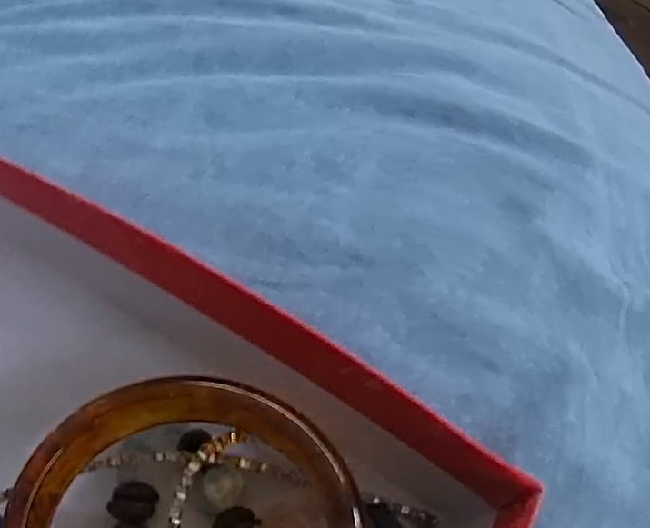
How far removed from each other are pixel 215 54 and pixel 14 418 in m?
0.181

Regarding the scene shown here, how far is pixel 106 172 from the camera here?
0.179 m

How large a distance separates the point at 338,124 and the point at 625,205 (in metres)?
0.142

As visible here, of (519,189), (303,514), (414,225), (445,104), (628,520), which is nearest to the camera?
(303,514)

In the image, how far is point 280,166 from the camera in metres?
0.195

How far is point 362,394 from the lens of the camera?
0.116m

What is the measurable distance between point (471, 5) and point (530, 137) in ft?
0.551

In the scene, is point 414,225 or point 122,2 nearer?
point 414,225

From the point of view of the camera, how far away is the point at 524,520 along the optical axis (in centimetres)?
9.9

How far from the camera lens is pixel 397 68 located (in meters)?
0.257

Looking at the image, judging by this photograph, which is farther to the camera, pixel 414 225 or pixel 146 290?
pixel 414 225

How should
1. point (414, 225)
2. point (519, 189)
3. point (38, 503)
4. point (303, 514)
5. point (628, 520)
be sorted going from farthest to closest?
point (519, 189), point (414, 225), point (628, 520), point (303, 514), point (38, 503)

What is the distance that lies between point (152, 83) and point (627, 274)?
8.16 inches

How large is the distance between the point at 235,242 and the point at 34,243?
6.0 cm

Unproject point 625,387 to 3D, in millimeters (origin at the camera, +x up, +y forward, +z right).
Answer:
(-35, 168, 105)

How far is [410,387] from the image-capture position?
0.147 metres

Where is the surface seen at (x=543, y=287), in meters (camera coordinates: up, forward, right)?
(-0.005, 0.183, 0.076)

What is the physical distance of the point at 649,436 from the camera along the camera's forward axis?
6.23 inches

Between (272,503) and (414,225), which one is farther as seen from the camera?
(414,225)

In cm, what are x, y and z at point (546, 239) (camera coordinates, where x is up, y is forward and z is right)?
(1.2, 20.0, 8.4)

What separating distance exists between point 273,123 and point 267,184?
36 mm

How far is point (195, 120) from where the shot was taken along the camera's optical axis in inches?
8.08

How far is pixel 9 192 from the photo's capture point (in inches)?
5.32
